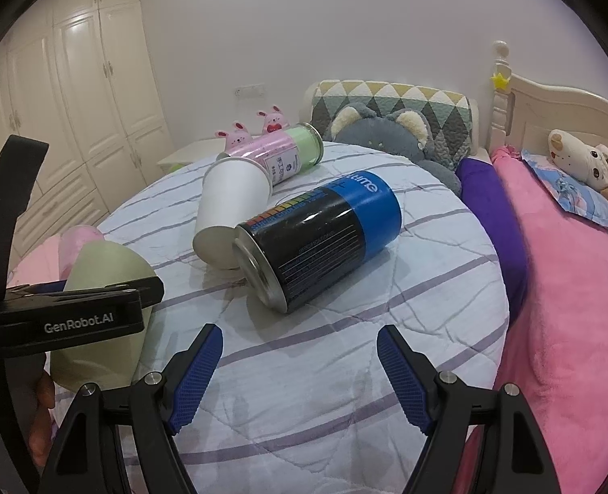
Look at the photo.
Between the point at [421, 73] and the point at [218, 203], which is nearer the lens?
The point at [218, 203]
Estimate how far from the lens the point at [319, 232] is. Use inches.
5.7 inches
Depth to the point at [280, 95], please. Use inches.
44.9 inches
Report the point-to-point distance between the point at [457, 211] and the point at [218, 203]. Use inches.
9.3 inches
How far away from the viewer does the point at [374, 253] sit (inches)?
7.2 inches
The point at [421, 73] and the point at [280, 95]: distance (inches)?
28.2 inches
